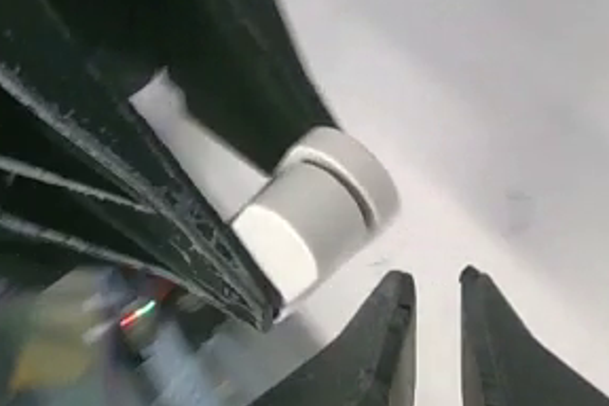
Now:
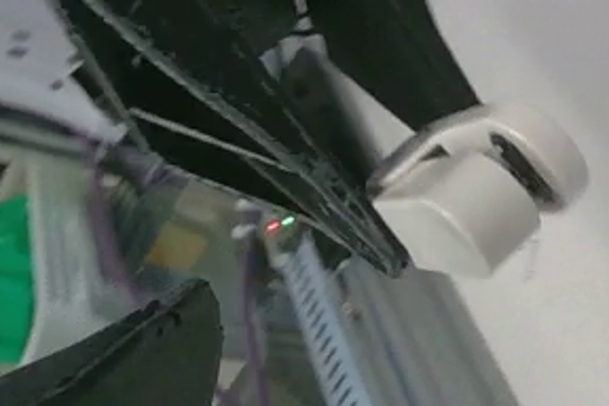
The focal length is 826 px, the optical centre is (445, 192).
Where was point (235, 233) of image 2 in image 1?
[93, 335]
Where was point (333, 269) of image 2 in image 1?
[201, 350]
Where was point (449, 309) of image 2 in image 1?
hidden
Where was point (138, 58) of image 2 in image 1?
moved
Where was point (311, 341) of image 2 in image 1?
out of view
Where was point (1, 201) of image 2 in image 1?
out of view
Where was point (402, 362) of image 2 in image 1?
out of view
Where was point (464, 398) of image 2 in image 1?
out of view
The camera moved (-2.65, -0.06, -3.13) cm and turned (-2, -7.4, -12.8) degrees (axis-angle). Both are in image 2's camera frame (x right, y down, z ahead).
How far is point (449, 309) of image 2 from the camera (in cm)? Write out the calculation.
Same point in image 1: hidden, so can't triangulate
Depth by eye ≈ 45.6 cm
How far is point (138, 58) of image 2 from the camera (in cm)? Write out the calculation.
Same point in image 1: it moved, so can't triangulate
Depth by eye ≈ 19.2 cm
